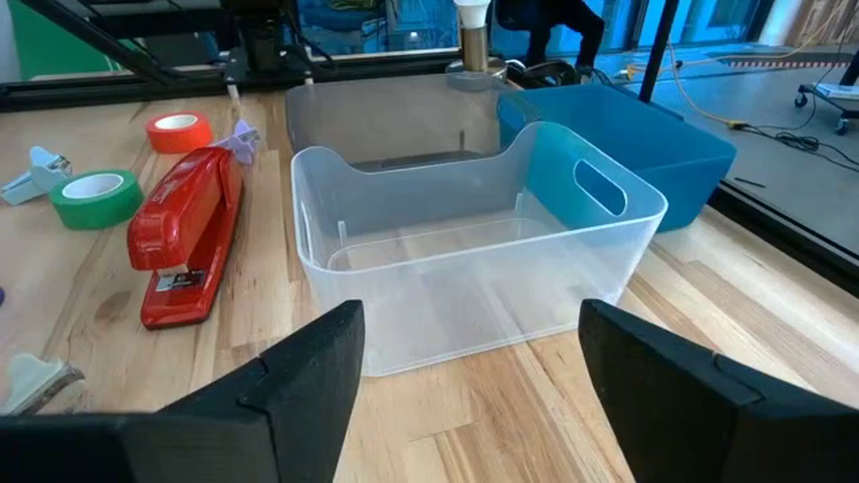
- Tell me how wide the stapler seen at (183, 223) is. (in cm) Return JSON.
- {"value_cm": 7.0}
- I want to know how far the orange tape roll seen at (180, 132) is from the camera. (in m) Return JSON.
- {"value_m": 0.463}
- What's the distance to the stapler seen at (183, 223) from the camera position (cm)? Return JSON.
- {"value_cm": 27.0}
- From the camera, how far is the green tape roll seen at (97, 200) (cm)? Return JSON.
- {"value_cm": 34.3}
